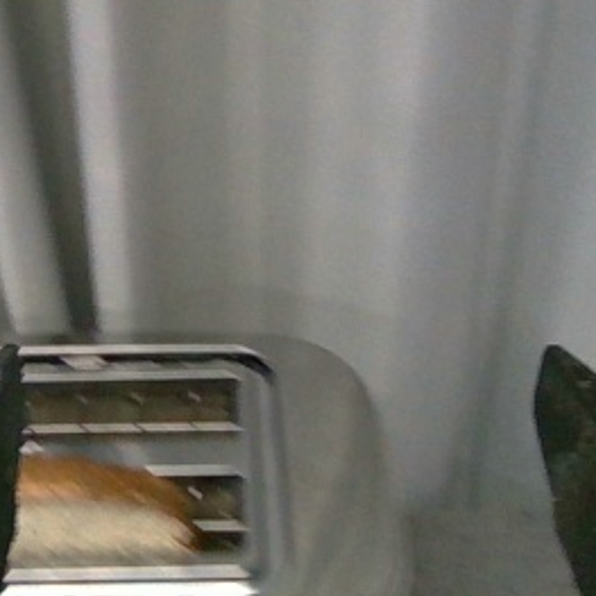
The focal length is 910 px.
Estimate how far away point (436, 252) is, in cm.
46.6
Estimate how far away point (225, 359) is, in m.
0.403
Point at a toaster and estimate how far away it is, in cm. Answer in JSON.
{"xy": [338, 483], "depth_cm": 34.0}
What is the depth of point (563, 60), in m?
0.434
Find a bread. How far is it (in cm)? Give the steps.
Pixel: (96, 506)
Edge pixels: (106, 463), (106, 565)
Size in the image = 565 - 463 = 102 px
Real size ≈ 3.4 cm
Distance = focal length × real size / size in the image = 910 × 3.4 / 102 = 30.3 cm
